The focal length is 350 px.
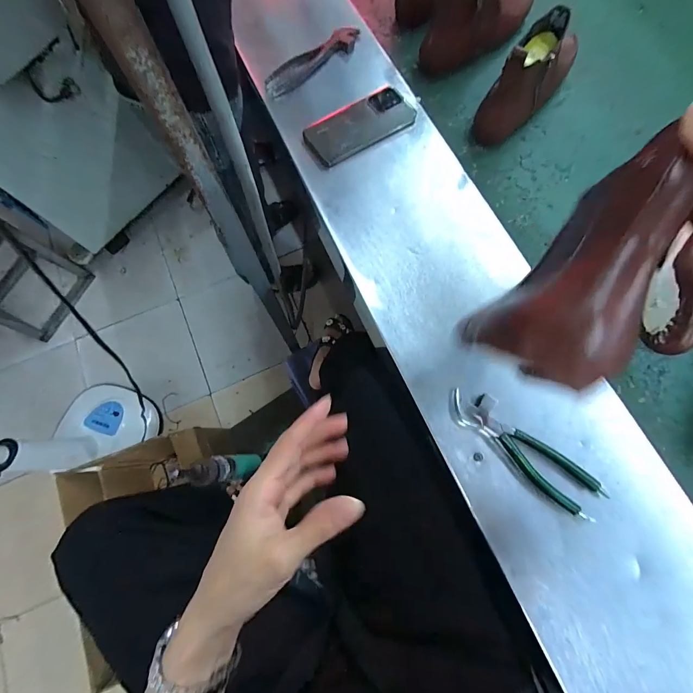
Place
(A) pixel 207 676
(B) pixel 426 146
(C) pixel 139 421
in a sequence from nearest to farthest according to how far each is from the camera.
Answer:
(A) pixel 207 676 < (B) pixel 426 146 < (C) pixel 139 421

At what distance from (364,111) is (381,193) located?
0.141 meters

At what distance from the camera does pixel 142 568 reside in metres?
0.453

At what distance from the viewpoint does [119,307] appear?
134.3cm

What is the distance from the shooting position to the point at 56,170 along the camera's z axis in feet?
3.429

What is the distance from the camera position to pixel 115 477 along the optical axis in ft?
3.034

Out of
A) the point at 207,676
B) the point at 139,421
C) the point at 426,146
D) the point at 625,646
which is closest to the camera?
the point at 207,676

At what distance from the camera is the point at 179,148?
315mm

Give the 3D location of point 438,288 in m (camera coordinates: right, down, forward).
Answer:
(0.127, -0.080, 0.478)

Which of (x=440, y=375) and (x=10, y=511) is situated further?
(x=10, y=511)

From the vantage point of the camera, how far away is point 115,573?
1.426ft

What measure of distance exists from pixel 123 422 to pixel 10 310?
62.8 centimetres

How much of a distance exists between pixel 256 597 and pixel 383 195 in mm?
505

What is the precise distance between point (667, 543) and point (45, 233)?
174.7 centimetres

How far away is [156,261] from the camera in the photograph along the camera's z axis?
1.429 metres

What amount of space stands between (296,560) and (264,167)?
1.426 metres

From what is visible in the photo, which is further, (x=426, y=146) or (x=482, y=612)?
(x=426, y=146)

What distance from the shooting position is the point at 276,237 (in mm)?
1437

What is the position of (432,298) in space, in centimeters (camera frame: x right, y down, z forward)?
(11.8, -6.5, 47.5)

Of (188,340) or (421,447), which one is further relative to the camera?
(188,340)

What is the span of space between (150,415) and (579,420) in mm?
1242

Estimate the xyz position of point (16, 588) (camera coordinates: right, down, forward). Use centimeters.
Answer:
(-112.0, 82.0, 117.2)

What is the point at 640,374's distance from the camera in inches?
18.39
